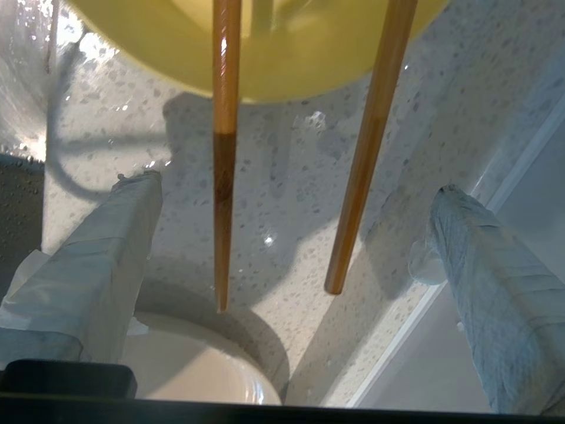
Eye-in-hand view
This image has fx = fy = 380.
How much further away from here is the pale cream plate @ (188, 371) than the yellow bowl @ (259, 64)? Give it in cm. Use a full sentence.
The extra depth of the pale cream plate @ (188, 371) over the yellow bowl @ (259, 64) is 10.3 cm.
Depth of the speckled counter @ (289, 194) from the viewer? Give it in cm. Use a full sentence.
The depth of the speckled counter @ (289, 194) is 18.9 cm.
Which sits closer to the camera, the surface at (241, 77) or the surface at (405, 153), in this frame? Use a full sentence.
Of the surface at (241, 77) and the surface at (405, 153), the camera is closer to the surface at (241, 77).
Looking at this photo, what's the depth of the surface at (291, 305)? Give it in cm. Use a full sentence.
Looking through the camera, the surface at (291, 305) is about 22.9 cm away.
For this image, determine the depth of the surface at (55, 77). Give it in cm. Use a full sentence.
In this image, the depth of the surface at (55, 77) is roughly 13.9 cm.
